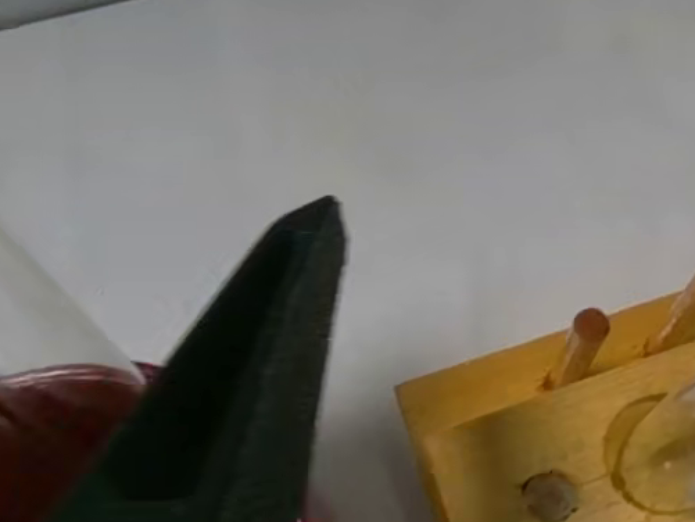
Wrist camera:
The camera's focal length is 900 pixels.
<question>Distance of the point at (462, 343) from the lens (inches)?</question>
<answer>10.3in.</answer>
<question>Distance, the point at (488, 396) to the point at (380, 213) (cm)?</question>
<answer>Somewhere around 7.5cm.</answer>
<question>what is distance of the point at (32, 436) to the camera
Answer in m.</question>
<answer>Maybe 0.186m.</answer>
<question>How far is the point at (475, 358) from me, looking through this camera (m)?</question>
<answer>0.260m from the camera.</answer>
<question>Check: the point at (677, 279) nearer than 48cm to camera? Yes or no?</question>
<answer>yes</answer>
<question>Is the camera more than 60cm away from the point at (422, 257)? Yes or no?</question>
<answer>no</answer>
